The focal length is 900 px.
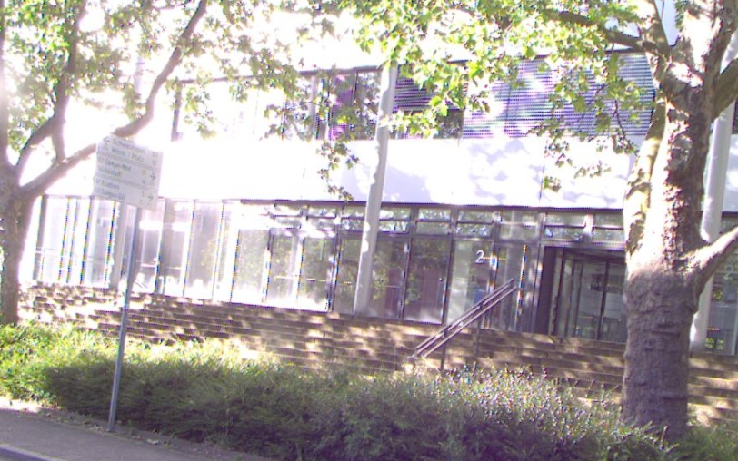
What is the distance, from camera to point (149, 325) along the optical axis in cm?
2138

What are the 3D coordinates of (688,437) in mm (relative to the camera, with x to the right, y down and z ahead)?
(3060, 1904, 8364)

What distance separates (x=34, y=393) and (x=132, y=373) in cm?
161

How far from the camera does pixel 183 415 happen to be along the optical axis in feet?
35.7

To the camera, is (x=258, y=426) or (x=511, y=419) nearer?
(x=511, y=419)

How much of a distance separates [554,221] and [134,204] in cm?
1837

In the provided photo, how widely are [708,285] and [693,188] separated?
0.91 metres

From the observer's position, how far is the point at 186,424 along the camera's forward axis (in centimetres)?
1078

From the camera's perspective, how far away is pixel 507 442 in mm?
8583

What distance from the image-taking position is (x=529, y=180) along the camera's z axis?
2294cm

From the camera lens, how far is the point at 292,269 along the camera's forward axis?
29848mm

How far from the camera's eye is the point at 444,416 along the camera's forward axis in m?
9.14

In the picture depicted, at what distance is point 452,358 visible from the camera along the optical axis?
17.3 metres

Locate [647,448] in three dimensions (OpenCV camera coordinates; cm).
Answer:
(258, 194, 808)

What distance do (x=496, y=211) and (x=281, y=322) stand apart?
6.64m

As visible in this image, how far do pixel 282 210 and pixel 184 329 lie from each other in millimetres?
9986

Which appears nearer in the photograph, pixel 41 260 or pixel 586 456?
pixel 586 456

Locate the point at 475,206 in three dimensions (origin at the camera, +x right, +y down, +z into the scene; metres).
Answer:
(2.81, -0.57, 23.73)

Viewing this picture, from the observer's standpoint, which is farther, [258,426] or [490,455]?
[258,426]

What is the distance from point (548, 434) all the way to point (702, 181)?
2.80 meters

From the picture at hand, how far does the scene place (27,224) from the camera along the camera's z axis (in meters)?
14.6

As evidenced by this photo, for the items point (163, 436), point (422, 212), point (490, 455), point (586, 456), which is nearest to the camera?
point (586, 456)

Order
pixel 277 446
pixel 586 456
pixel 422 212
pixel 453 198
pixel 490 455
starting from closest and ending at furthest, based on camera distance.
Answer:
pixel 586 456 < pixel 490 455 < pixel 277 446 < pixel 453 198 < pixel 422 212
